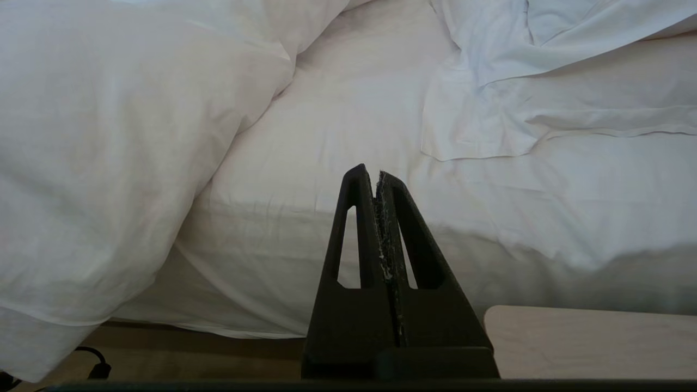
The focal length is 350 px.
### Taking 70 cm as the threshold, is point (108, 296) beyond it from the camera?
No

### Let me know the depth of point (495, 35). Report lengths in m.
Around 0.432 m.

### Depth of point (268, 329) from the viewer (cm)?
It's 46.4 cm away.

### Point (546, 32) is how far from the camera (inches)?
The depth is 14.6 in.

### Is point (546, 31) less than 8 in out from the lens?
No

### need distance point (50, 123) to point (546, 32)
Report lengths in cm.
Just about 47.6 cm.

